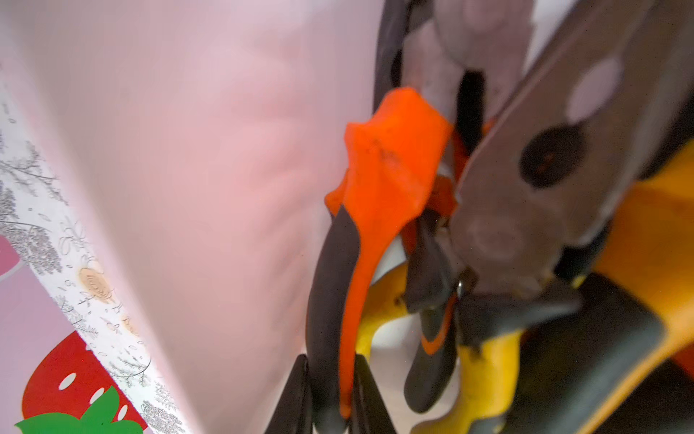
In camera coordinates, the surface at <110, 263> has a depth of 15.5 cm.
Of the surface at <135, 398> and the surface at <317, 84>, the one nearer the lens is the surface at <317, 84>.
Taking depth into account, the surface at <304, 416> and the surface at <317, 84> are 9.1 cm apart.
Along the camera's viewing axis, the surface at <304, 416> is 6.4 cm out.
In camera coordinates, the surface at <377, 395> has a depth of 6.8 cm.
